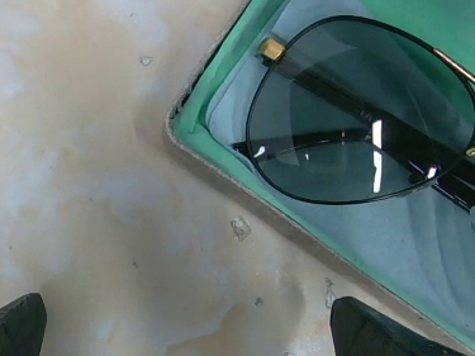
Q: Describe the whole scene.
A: A pair of dark-tinted sunglasses with thin frames and black arms lies on a light blue cloth inside an open green-lined case. The case sits on a mottled beige and greyish surface. Two dark gripper tips show at the bottom edge of the photo.
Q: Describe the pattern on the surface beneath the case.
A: It has a blotchy, marbled look in beige and pale grey, with a few small chip-like marks.
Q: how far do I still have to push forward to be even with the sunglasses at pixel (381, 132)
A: Roughly 4.1cm ahead of the tips.
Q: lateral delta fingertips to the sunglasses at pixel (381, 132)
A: 5.8cm right, approximately.
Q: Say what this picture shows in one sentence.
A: It shows sunglasses resting on a pale blue cloth in an open green-lined case, seen from just above a gripper.
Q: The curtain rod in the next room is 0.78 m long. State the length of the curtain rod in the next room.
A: The curtain rod is 0.78 m long.
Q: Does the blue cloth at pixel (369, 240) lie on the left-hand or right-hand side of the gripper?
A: right
